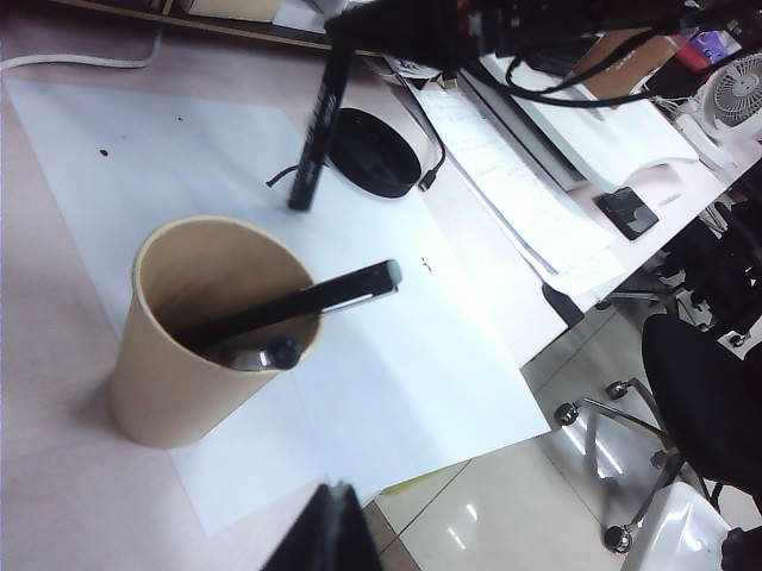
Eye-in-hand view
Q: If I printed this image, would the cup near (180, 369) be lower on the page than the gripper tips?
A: No.
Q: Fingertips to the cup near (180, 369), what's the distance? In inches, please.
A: ~4.6 inches.
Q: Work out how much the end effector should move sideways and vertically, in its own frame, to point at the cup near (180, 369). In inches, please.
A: Left by 2.6 inches, down by 1.5 inches.
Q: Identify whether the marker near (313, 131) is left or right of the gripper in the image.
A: Left.
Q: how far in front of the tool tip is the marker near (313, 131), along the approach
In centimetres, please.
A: ~30.4 centimetres.
